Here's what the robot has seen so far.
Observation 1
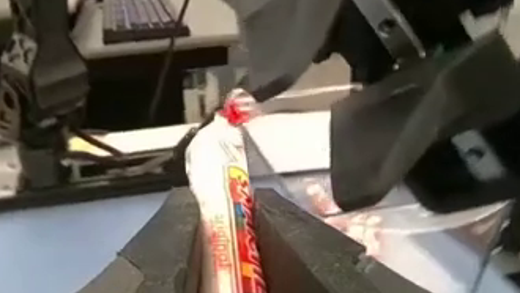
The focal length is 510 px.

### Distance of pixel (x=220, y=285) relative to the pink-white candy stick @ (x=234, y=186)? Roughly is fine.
roughly 0.02 m

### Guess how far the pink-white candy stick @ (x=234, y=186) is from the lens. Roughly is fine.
roughly 0.10 m

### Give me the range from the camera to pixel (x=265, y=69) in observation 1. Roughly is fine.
roughly 0.12 m

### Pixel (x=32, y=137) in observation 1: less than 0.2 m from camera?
no

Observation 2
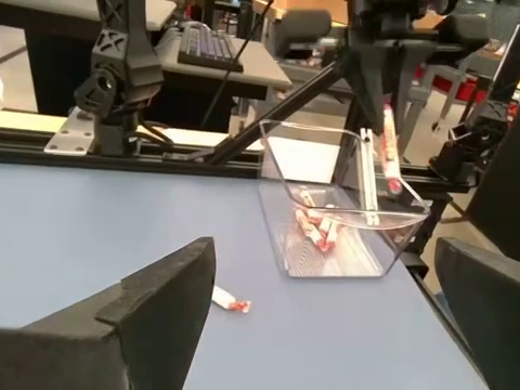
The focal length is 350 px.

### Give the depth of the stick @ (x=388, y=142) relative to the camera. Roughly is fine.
roughly 0.31 m

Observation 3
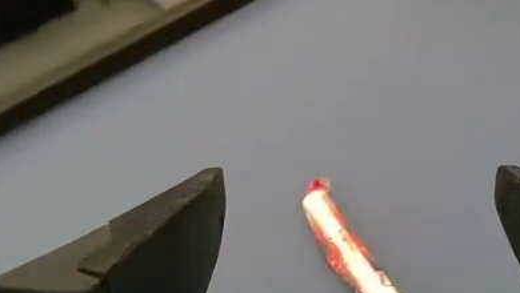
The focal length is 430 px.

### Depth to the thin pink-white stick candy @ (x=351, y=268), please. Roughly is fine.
roughly 0.18 m

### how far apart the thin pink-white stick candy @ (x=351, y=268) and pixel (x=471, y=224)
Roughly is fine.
roughly 0.06 m

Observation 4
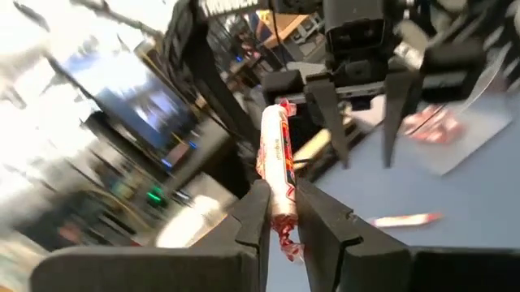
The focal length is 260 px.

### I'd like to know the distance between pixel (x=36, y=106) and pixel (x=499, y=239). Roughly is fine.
roughly 4.51 m

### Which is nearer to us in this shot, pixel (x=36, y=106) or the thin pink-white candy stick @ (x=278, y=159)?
the thin pink-white candy stick @ (x=278, y=159)

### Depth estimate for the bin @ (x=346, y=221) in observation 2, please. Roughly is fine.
roughly 0.31 m

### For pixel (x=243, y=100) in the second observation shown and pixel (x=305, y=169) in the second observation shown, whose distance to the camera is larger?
pixel (x=243, y=100) in the second observation shown

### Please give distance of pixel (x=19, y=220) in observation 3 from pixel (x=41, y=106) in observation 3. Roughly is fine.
roughly 0.09 m

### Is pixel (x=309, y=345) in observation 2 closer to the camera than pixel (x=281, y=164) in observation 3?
no

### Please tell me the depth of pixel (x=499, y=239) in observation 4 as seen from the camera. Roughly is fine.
roughly 0.27 m

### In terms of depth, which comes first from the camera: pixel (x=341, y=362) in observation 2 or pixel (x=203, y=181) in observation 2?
pixel (x=341, y=362) in observation 2

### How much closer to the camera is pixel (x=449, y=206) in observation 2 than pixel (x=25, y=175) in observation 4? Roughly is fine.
1.23 m

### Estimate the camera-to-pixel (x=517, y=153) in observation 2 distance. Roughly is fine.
roughly 1.91 m

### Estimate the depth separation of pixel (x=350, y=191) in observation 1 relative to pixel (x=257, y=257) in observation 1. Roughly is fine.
roughly 0.05 m

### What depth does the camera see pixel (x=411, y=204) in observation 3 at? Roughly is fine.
roughly 0.20 m

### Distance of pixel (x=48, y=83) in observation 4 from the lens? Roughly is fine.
roughly 3.28 m

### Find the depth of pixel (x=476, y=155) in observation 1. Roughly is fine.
roughly 0.21 m

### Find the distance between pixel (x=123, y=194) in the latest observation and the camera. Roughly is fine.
roughly 4.31 m

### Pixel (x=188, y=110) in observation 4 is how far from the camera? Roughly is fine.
roughly 1.32 m

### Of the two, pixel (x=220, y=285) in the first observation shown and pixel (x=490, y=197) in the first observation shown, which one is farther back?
pixel (x=490, y=197) in the first observation shown

